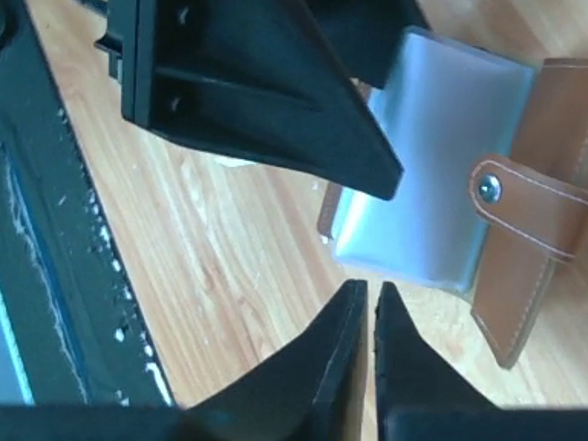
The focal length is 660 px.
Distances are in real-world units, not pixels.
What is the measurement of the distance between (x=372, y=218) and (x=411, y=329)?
0.135 meters

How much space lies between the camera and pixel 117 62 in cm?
20.7

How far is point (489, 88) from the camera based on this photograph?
0.238m

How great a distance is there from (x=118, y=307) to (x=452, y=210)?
251mm

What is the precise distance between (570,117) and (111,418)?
0.660 ft

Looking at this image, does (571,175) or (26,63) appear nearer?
(571,175)

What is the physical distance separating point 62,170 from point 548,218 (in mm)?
361

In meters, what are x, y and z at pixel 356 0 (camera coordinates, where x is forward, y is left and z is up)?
(0.241, -0.023, 0.081)

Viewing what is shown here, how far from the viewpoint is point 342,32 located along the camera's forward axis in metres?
0.250

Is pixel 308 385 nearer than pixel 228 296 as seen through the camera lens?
Yes

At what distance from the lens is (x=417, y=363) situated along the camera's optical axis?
94 millimetres

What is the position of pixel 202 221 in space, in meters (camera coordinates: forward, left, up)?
(0.379, 0.049, 0.000)

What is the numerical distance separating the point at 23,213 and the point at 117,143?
0.103 metres

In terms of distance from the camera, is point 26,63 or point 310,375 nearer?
point 310,375

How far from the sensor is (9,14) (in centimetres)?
51.1

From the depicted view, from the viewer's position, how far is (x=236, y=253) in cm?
36.2

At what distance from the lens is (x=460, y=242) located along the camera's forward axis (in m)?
0.242

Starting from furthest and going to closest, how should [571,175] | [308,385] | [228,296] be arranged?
[228,296], [571,175], [308,385]

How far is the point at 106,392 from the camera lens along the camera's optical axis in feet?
1.396

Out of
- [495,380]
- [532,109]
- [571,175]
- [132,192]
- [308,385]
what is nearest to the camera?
[308,385]

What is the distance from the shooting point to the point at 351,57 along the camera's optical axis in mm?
255

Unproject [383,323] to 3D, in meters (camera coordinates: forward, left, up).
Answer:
(0.115, -0.016, -0.018)

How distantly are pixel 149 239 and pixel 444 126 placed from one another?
223 millimetres
